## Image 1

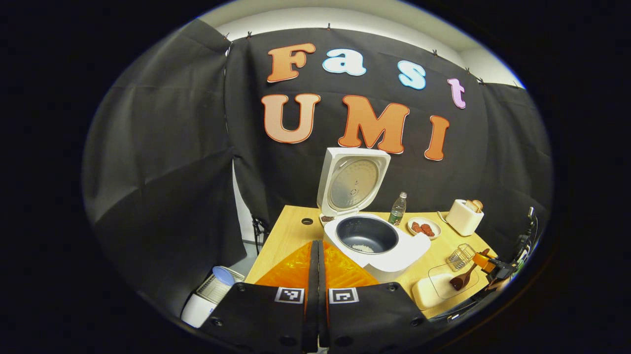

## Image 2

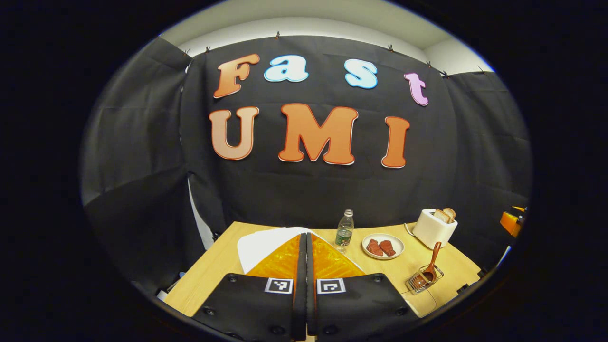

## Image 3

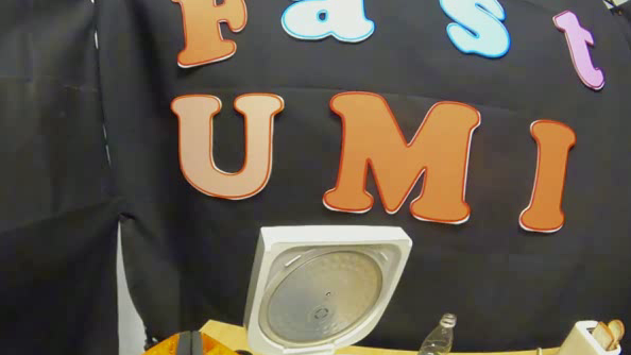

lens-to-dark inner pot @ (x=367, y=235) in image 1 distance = 0.506 metres
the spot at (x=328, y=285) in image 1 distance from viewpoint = 0.074 metres
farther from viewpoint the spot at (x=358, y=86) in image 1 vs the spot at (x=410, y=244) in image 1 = The spot at (x=358, y=86) in image 1
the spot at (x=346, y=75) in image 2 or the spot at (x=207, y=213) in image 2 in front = The spot at (x=346, y=75) in image 2
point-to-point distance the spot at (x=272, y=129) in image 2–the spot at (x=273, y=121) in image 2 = 0.045 metres
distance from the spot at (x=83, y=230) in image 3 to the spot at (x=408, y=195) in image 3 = 0.862 metres
